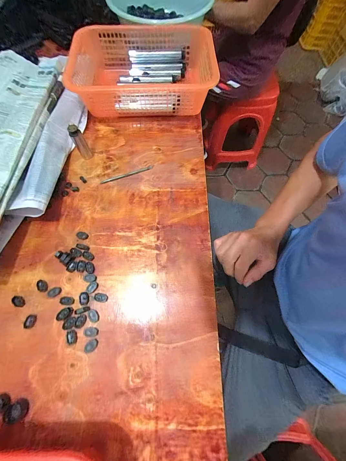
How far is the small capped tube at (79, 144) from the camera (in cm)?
42.6
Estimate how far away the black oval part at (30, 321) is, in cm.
32.8
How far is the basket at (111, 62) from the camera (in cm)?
50.3
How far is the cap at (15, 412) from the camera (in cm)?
28.4
